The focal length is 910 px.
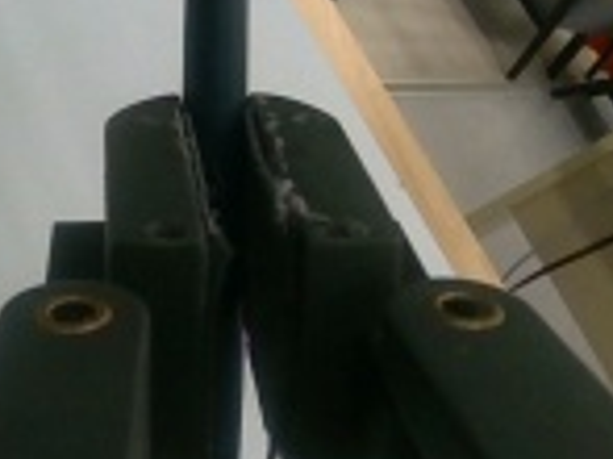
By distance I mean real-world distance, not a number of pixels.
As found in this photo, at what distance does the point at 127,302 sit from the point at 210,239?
0.044 feet

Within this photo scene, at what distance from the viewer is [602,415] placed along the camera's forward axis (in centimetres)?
6.6

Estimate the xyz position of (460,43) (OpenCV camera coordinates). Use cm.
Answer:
(49.9, -62.3, 314.6)

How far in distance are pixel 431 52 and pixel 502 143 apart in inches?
13.91

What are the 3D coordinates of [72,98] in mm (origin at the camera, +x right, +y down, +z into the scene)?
(-73, -41, 275)

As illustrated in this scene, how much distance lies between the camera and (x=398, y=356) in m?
0.074

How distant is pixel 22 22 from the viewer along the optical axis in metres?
0.273

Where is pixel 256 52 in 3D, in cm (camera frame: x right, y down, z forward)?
(-2.2, -7.5, 38.5)

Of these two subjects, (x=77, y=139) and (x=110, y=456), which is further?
(x=77, y=139)

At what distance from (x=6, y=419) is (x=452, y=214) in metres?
0.464

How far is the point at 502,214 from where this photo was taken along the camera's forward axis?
163.5 cm

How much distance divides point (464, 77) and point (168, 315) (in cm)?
297.2

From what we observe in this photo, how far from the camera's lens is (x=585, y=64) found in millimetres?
3905

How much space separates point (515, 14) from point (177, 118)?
153.90 inches

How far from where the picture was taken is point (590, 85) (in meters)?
3.618

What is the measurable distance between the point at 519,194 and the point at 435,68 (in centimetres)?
126.8

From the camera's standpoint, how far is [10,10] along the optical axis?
271 mm

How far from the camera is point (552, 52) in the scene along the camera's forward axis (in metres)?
3.827

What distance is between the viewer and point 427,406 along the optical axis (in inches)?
2.72
